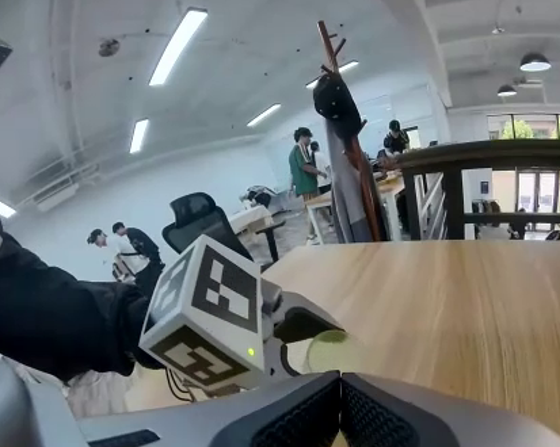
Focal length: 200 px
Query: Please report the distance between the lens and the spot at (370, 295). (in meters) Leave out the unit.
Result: 0.385
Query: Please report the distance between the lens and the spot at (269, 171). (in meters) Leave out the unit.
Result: 6.527
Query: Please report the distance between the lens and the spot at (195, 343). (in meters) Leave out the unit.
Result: 0.107
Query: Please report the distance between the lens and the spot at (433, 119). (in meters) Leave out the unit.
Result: 3.964
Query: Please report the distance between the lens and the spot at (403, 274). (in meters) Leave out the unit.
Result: 0.406
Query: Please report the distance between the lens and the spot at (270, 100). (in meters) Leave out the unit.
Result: 5.276
